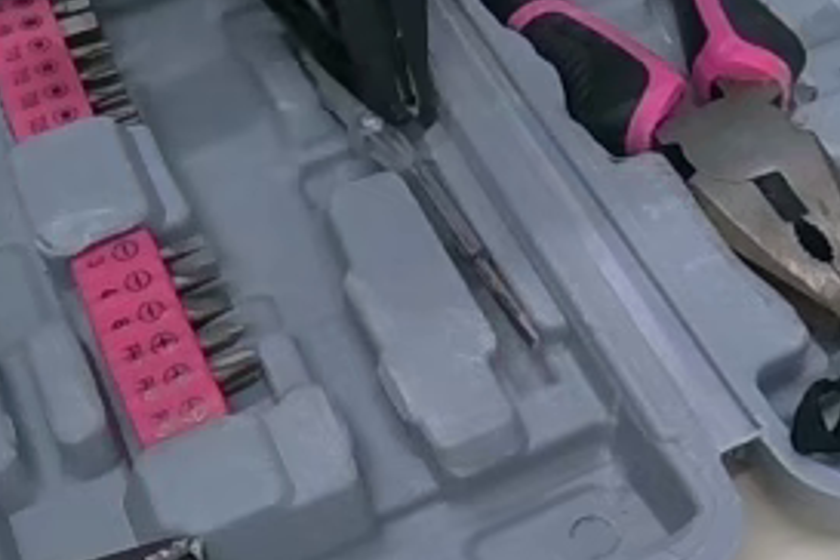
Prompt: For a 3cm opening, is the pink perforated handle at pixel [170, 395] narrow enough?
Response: Yes

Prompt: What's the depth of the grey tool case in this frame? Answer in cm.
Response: 20.5cm

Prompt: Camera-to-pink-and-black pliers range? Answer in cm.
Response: 22.8cm

